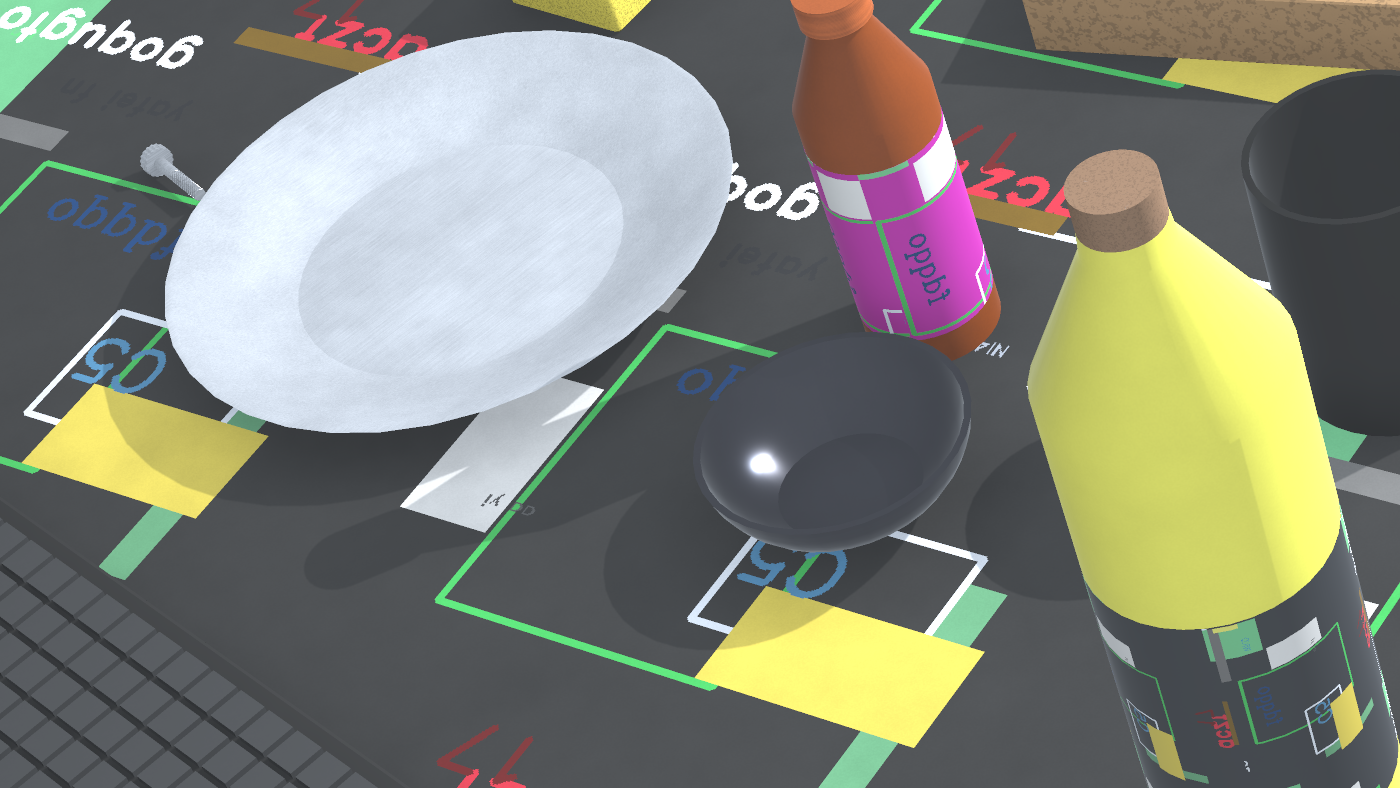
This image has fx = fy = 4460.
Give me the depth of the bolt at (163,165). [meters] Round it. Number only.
2.0
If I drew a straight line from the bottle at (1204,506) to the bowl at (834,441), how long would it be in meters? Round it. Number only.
0.4
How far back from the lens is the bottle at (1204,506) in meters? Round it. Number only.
1.4
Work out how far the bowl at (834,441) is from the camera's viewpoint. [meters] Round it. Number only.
1.8
